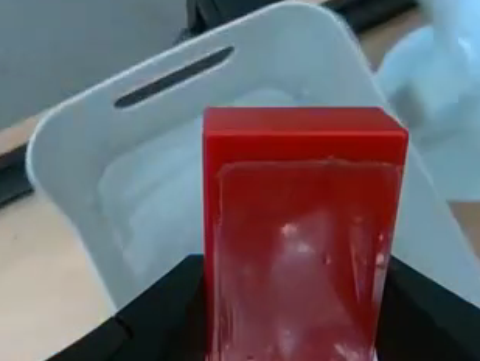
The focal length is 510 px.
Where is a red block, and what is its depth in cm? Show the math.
Pixel: (302, 162)
Edge pixels: (205, 257), (389, 257)
Apparent size = 389 - 205 = 184 px
Physical size ~ 3.2 cm
Distance from the camera = focal length * physical size / apparent size = 510 * 3.2 / 184 = 8.9 cm
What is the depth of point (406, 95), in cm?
22.6
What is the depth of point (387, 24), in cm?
29.0
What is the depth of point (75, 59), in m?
1.158
